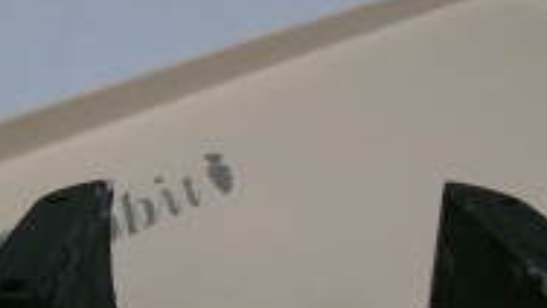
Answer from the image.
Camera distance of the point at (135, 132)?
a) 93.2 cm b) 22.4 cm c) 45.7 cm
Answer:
b)
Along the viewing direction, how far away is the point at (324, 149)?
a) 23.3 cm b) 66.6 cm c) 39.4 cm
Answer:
a)
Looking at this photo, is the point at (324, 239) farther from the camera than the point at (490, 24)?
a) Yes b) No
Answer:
b)
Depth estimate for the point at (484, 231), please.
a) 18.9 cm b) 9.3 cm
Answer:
b)
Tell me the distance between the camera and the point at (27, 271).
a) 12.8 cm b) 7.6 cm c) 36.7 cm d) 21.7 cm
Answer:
b)
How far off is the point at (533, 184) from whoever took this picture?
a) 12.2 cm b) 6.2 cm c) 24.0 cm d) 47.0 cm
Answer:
c)
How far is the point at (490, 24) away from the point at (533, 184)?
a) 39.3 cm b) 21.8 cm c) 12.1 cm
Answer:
c)
